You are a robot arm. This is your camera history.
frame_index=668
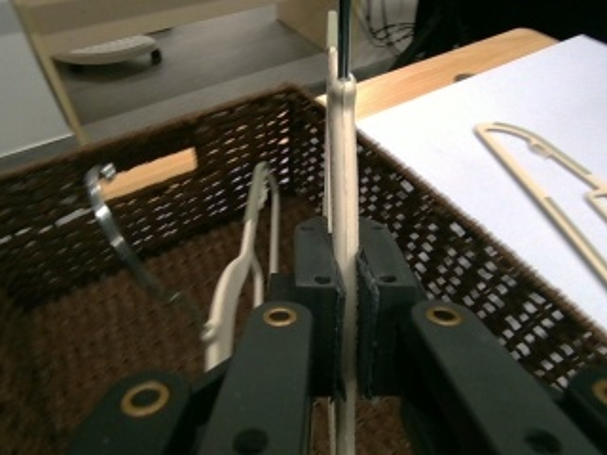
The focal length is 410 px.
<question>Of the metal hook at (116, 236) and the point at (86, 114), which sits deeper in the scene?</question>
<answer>The point at (86, 114).</answer>
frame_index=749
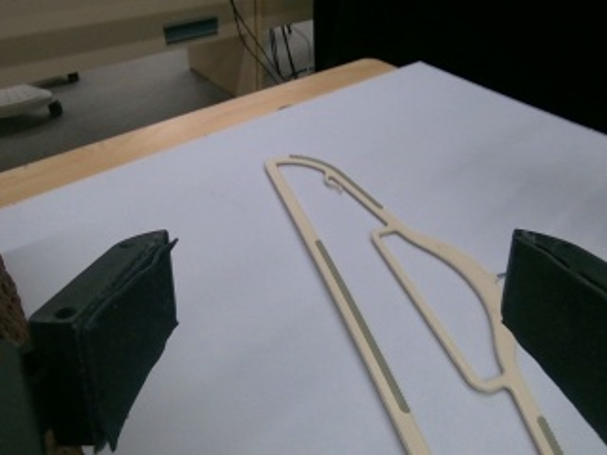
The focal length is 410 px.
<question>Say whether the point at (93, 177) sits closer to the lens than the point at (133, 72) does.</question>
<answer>Yes.</answer>
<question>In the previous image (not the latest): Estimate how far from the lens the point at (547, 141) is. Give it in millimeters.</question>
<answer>About 498 mm.</answer>
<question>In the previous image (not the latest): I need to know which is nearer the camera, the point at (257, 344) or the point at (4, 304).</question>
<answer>The point at (257, 344).</answer>
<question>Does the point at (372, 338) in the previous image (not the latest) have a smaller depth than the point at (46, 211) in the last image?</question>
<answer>Yes.</answer>
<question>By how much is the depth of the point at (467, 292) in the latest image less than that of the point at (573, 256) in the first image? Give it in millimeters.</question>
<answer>62 mm.</answer>
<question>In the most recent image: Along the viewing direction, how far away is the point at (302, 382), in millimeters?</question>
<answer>About 258 mm.</answer>
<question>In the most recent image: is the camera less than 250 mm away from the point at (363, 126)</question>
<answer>No.</answer>
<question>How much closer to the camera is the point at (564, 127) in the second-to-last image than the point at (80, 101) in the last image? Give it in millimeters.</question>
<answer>1290 mm.</answer>
